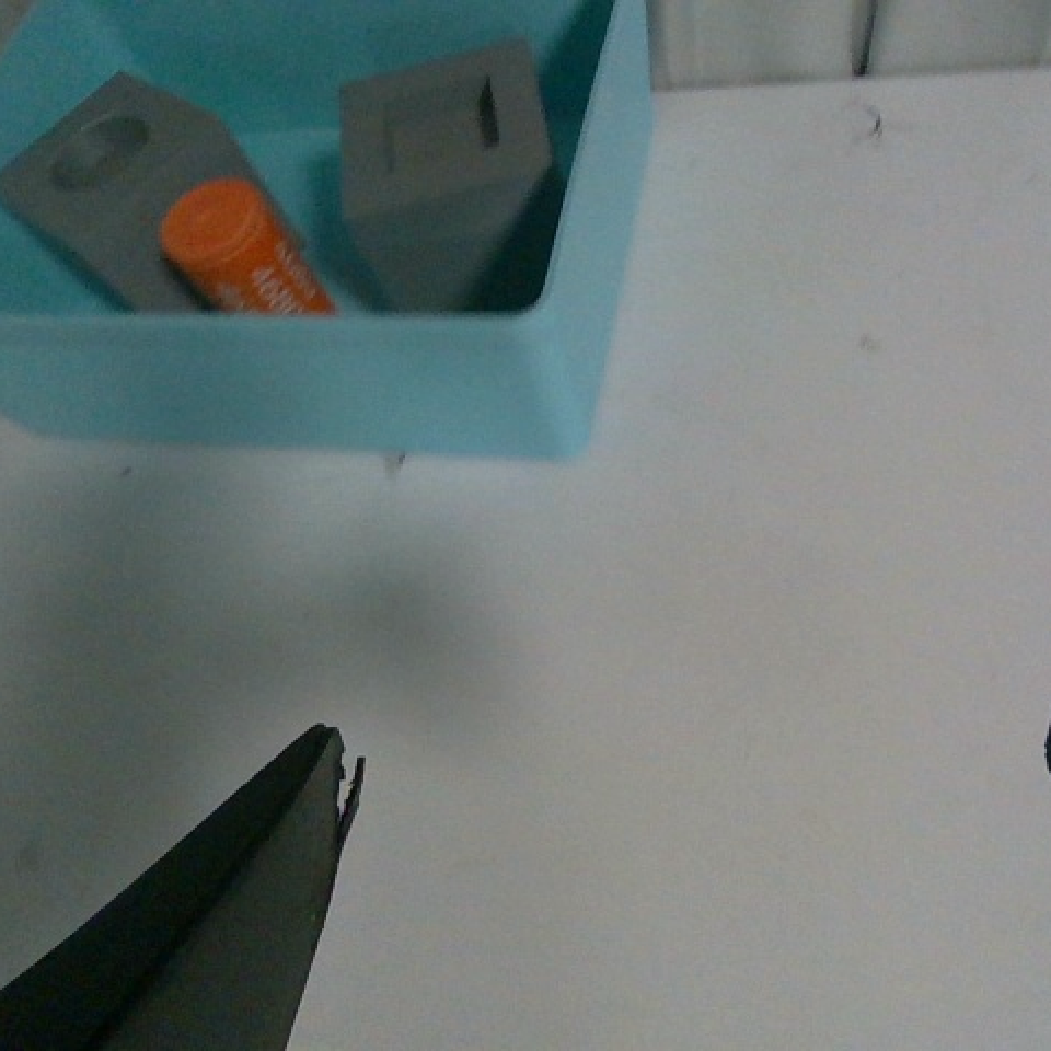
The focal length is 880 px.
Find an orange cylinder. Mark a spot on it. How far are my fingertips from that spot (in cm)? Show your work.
Where the fingertips would meet: pixel (659, 731), depth ≈ 10.0 cm
Orange cylinder: pixel (237, 246), depth ≈ 36.1 cm
Ahead = object depth - fingertip depth = 36.1 - 10.0 = 26.1 cm
Right of the fingertips ≈ -15.5 cm
Down from the fingertips ≈ -14.3 cm
Total distance = √(ahead² + right² + down²) = √(26.1² + (-15.5)² + (-14.3)²) = 33.6 cm
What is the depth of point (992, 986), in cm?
27.0
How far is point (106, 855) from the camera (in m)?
0.336
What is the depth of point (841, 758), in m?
0.309
